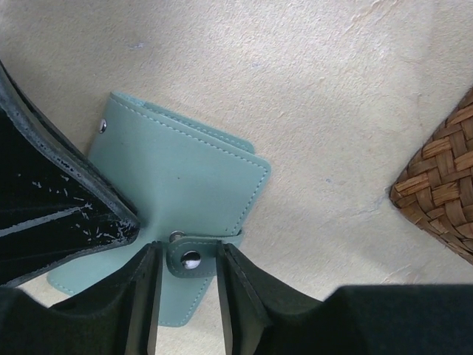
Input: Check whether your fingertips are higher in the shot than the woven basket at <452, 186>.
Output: No.
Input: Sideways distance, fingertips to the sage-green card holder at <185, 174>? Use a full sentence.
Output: The horizontal offset in the image from the tool tip to the sage-green card holder at <185, 174> is 0.001 meters left.
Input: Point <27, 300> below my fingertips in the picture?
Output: Yes.
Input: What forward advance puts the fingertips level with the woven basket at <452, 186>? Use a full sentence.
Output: For the fingertips to be even with the woven basket at <452, 186>, the arm must advance 0.019 meters.
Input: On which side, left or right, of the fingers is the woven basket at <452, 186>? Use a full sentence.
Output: To center on the woven basket at <452, 186>, the arm must translate right.
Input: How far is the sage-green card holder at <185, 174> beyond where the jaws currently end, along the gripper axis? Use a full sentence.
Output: The forward offset of the sage-green card holder at <185, 174> from the gripper's fingertips along the approach axis is 0.027 meters.
